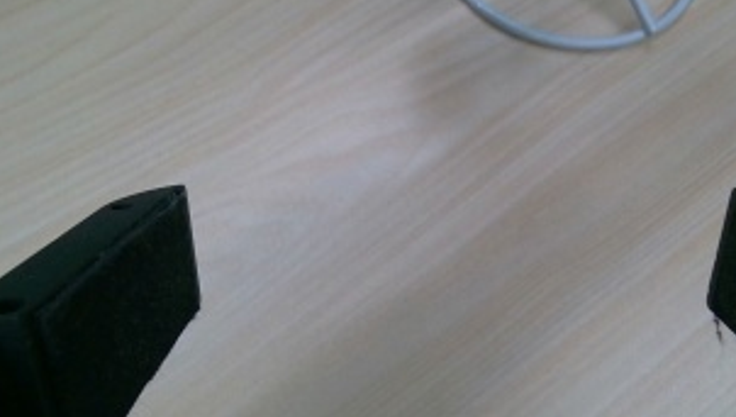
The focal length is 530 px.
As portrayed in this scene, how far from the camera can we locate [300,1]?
0.866 ft

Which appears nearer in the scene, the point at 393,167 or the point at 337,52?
the point at 393,167

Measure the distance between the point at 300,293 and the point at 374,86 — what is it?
0.326ft

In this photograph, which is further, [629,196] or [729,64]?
[729,64]

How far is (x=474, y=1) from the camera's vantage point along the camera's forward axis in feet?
0.84

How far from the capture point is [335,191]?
0.23 m

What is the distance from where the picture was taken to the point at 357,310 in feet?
0.68

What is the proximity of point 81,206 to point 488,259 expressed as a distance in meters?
0.17

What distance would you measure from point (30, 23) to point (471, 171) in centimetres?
22.0

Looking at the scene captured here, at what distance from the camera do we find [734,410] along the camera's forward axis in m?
0.18

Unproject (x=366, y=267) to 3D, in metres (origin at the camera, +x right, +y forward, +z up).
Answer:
(0.000, 0.213, -0.023)

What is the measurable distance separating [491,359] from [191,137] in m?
0.16

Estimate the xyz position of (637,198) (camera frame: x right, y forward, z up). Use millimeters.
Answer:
(116, 217, 4)

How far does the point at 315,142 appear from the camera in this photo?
0.23 metres

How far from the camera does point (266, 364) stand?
201 mm

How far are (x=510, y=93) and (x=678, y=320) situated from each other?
12.0 cm

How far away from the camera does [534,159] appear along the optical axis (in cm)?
22.6

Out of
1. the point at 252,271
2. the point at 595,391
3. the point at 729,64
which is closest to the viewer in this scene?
the point at 595,391

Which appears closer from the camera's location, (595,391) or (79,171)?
(595,391)

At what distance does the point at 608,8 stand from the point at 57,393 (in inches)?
10.81

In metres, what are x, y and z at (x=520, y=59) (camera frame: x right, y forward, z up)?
(0.073, 0.246, 0.071)

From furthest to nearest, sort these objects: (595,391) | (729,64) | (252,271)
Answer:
(729,64), (252,271), (595,391)

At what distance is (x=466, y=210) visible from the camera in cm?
21.9
